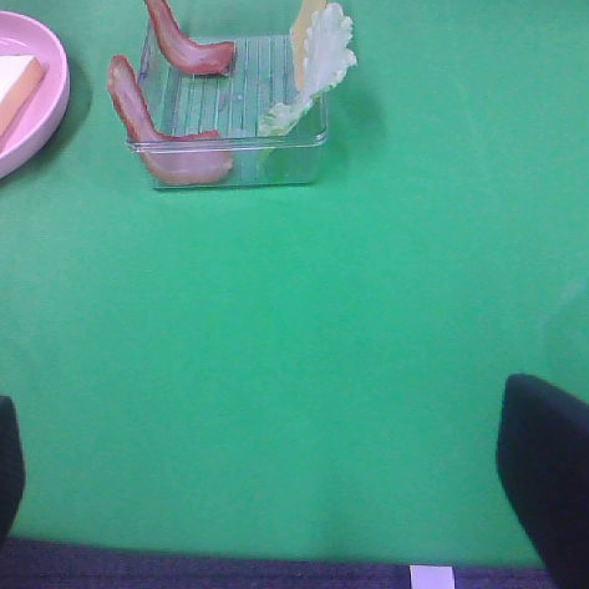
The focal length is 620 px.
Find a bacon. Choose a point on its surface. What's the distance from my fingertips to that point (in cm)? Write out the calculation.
Where the fingertips would meet: at (250, 428), depth ≈ 12.0 cm
Bacon: at (194, 59), depth ≈ 50.5 cm
Forward = object depth - fingertip depth = 50.5 - 12.0 = 38.5 cm
Right of the fingertips ≈ -4.4 cm
Down from the fingertips ≈ -19.9 cm
Straight-line distance = √(forward² + right² + down²) = √(38.5² + (-4.4)² + (-19.9)²) = 43.6 cm
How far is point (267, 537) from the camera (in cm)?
30.7
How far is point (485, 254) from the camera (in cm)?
38.9
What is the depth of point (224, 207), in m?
0.429
